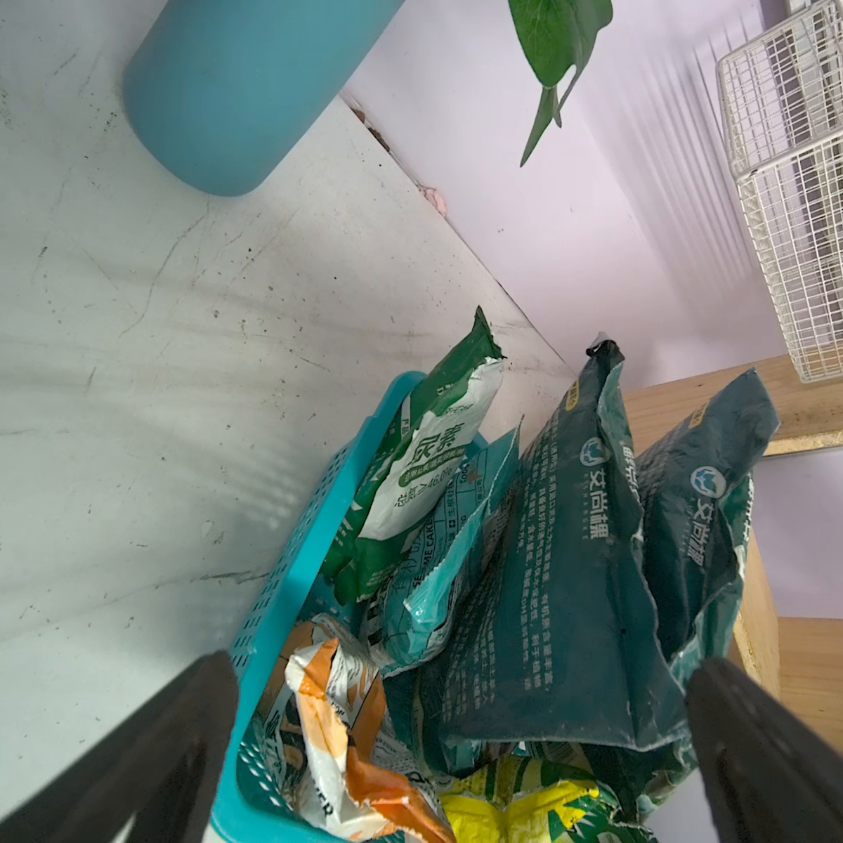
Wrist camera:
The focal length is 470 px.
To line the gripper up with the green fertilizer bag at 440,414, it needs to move 14 mm left.
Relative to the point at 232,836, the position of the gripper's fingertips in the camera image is higher.
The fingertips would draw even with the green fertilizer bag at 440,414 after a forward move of 150 mm.
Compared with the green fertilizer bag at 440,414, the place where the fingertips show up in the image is lower.
